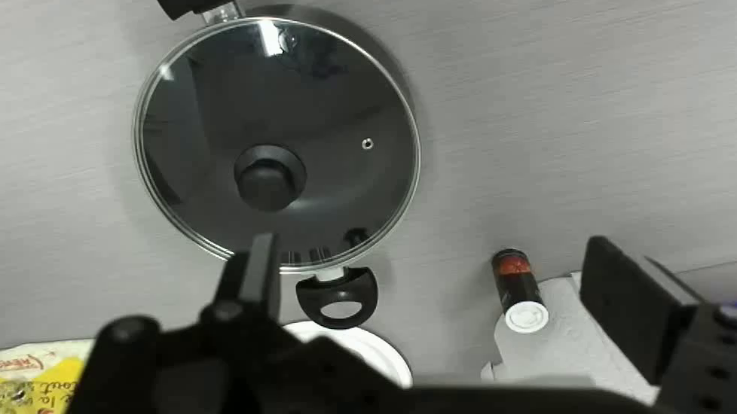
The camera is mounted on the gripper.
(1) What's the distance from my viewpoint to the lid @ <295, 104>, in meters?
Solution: 0.444
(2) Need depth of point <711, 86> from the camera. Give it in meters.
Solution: 0.536
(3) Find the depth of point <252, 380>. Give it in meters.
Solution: 0.099
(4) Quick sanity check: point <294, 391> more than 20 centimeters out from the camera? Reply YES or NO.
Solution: NO
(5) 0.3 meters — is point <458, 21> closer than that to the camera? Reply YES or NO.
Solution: NO
